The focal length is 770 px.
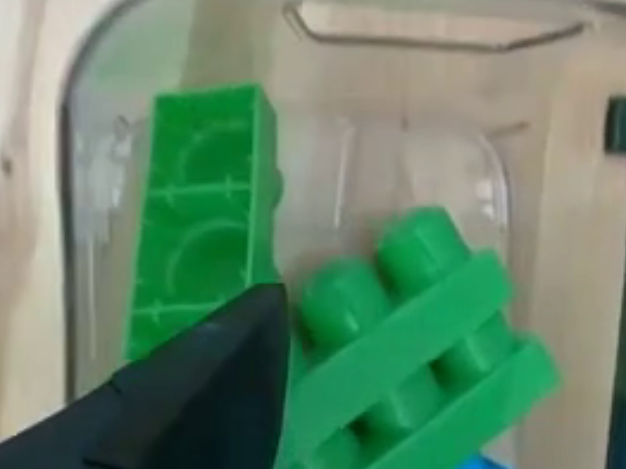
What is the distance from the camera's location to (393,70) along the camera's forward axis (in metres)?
0.268

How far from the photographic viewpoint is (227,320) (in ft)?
0.301

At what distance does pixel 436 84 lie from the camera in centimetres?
27.3

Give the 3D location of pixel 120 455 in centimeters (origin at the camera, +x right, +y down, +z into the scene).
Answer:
(-1.5, 1.8, 6.4)

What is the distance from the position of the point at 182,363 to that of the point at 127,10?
0.077 m

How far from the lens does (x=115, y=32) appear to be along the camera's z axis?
13.7 cm

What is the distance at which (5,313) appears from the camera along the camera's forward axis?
23.2 cm

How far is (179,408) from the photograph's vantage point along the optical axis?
0.235 feet

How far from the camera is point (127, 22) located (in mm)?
137

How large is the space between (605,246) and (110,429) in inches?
10.55

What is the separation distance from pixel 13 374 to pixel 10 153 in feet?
0.210

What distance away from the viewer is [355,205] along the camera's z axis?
264mm

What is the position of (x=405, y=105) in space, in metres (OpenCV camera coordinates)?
(0.033, -0.046, 0.270)

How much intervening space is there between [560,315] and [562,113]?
3.10 inches

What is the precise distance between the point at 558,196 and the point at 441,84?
65 mm

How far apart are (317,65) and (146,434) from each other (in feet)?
0.676

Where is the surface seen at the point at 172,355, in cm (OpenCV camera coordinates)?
(-1.4, 1.2, 8.2)

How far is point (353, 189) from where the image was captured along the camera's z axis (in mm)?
264
